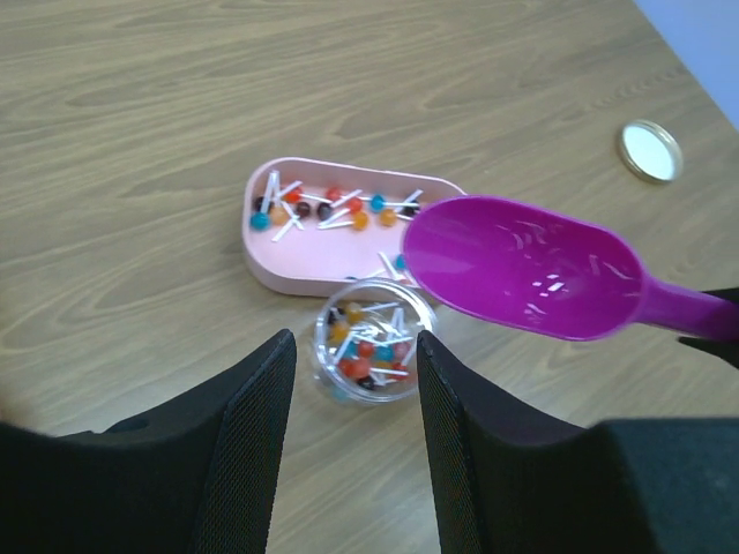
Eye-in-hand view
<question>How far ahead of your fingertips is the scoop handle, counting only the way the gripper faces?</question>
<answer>0.052 m</answer>
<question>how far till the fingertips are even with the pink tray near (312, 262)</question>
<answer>0.168 m</answer>
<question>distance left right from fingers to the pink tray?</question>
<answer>0.042 m left</answer>
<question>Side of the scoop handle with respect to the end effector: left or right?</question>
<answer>right</answer>
